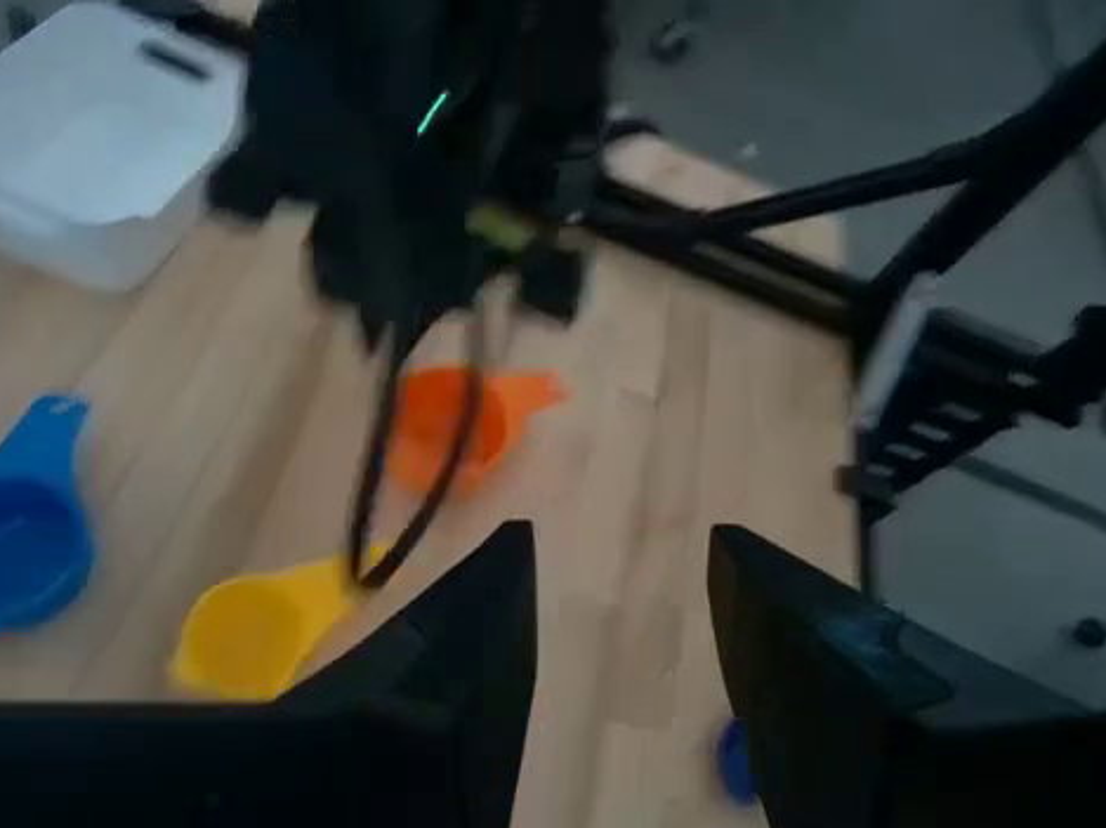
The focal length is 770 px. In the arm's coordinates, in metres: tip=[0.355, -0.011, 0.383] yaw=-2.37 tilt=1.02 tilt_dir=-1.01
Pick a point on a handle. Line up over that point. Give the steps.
Handle: at (36, 449)
Spot straight below the gripper: below the image
Offset right in the image ≈ -0.209 m
Offset up in the image ≈ 0.192 m
Image right, in the arm's axes = (cos(yaw), sin(yaw)) = (cos(-2.37), sin(-2.37)) = (-0.717, -0.697)
Image up, in the arm's axes = (-sin(yaw), cos(yaw)) = (0.697, -0.717)
Move = offset right × image right + offset up × image up = -0.209 × (-0.717, -0.697) + 0.192 × (0.697, -0.717) = (0.284, 0.008) m
Target = tip + move = (0.355, -0.011) + (0.284, 0.008) = (0.639, -0.003) m
Distance to move = √(0.284² + 0.008²) = 0.284 m
Lined up already (within 0.02 m)? 0.284 ≥ 0.02, so no
